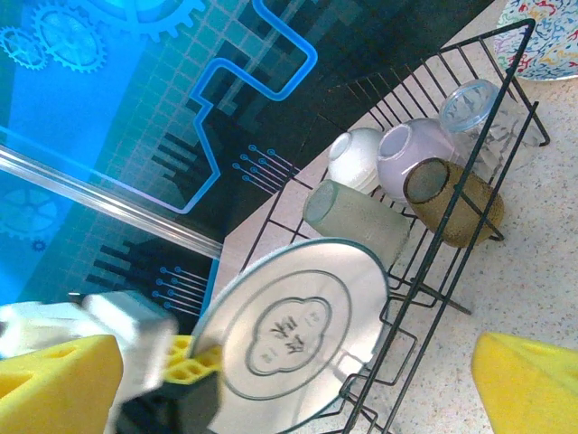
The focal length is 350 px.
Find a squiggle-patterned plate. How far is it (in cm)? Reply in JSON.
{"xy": [551, 56], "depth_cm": 38.4}
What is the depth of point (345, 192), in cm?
39.3
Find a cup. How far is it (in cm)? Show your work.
Location: (340, 212)
Edges: (309, 196), (402, 245)
Span in the image = √((402 − 309)² + (245 − 196)²) = 105 px
Physical span ≈ 12.5 cm
Distance = focal length × physical span / span in the image = 350 × 12.5 / 105 = 41.7 cm
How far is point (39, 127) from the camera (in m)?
0.805
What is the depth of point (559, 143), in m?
0.349
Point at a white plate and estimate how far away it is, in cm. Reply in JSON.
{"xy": [295, 325], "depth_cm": 30.2}
